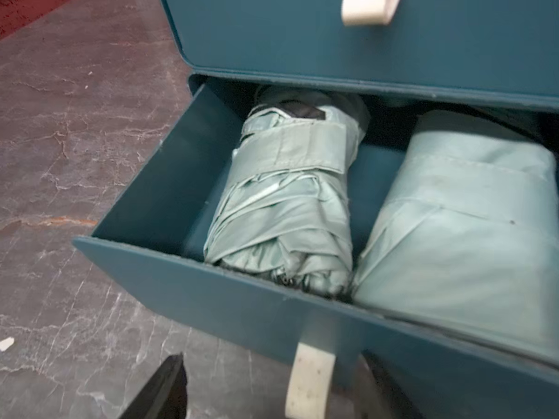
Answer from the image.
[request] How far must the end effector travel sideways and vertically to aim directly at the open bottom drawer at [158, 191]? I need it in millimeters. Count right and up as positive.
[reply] -55, +18
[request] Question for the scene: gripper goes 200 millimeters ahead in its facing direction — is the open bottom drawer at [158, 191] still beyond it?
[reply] no
